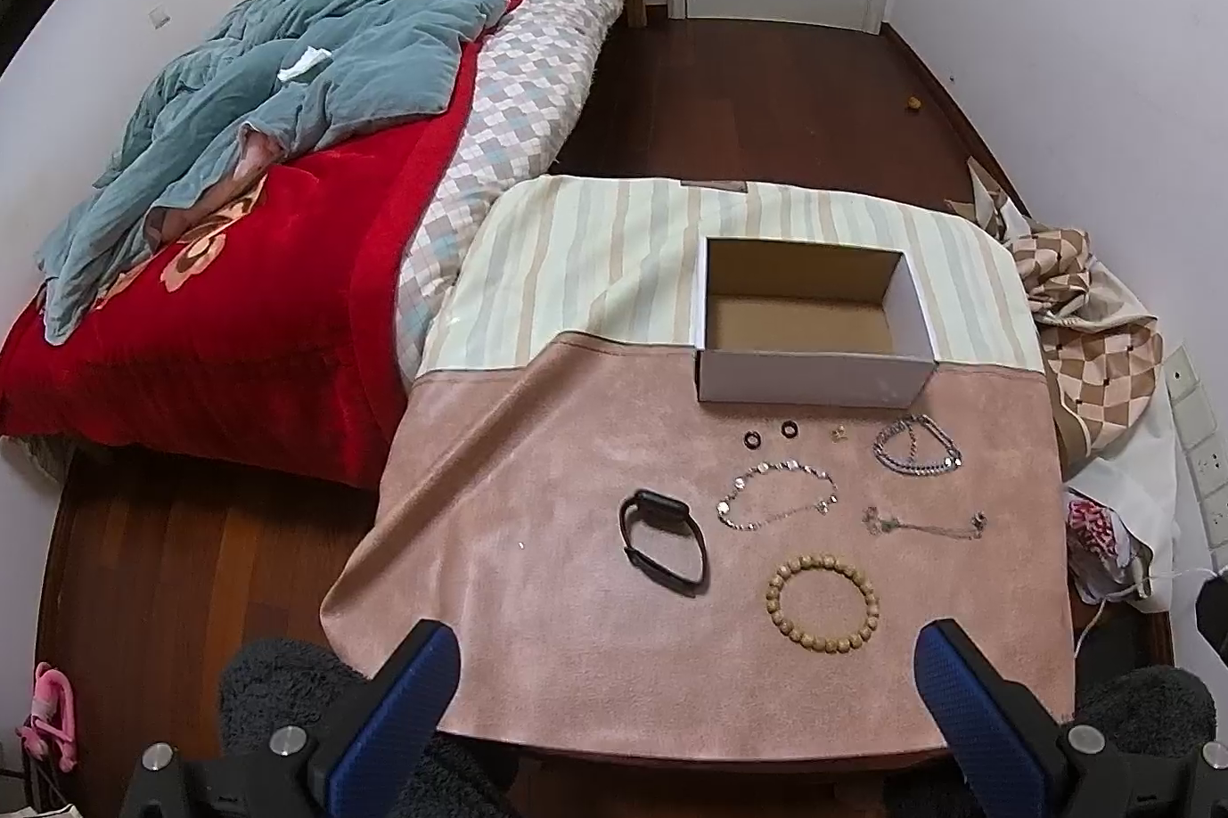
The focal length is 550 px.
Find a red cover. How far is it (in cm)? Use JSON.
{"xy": [269, 358], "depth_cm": 47.1}
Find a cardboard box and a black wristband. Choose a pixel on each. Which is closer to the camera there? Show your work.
Cardboard box: pixel (794, 323), depth ≈ 46.4 cm
Black wristband: pixel (655, 507), depth ≈ 37.4 cm
Compare the depths: 37.4 < 46.4
Closer to the camera: black wristband
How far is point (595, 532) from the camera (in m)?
0.385
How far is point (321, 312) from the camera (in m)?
0.441
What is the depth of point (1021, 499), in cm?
39.5
